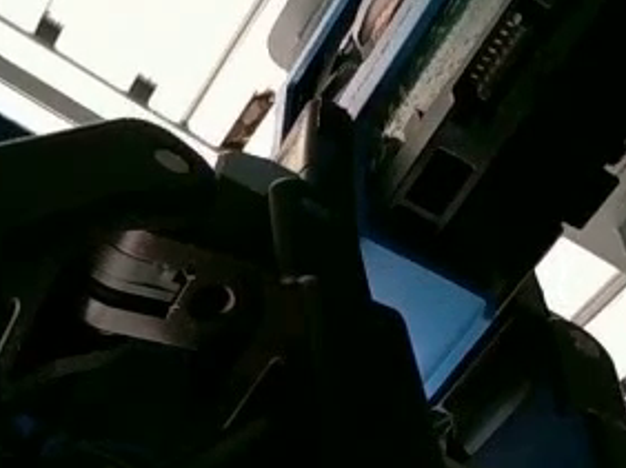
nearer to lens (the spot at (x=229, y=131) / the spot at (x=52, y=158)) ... the spot at (x=52, y=158)
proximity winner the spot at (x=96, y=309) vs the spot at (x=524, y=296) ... the spot at (x=96, y=309)
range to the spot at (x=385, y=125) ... 0.15 m
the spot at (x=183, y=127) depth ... 0.34 m
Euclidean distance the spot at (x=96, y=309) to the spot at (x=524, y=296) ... 0.07 m
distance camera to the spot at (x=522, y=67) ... 0.12 m
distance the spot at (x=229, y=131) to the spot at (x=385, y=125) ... 0.20 m
